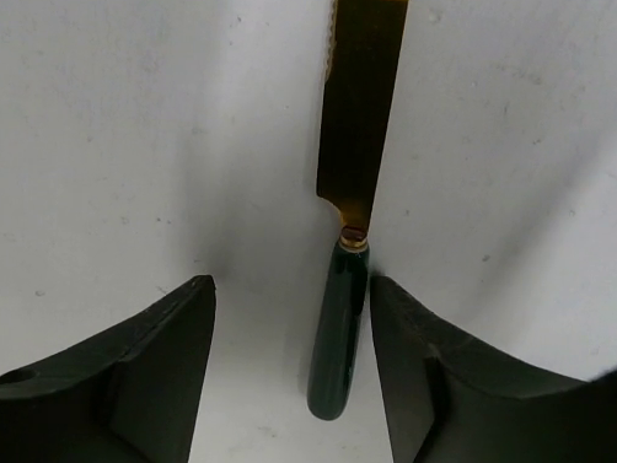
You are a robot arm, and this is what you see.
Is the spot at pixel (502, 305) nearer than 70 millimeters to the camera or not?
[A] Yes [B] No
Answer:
[B] No
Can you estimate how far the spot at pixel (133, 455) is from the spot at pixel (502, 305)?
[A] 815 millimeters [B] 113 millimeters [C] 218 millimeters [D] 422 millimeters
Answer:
[B] 113 millimeters
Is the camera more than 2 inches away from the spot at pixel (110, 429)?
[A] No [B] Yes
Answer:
[B] Yes
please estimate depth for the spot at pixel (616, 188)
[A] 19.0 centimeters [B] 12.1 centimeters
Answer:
[B] 12.1 centimeters
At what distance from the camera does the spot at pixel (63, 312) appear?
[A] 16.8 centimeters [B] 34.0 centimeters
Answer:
[A] 16.8 centimeters
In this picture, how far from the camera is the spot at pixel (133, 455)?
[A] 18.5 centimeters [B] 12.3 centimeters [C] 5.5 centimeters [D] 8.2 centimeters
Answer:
[D] 8.2 centimeters
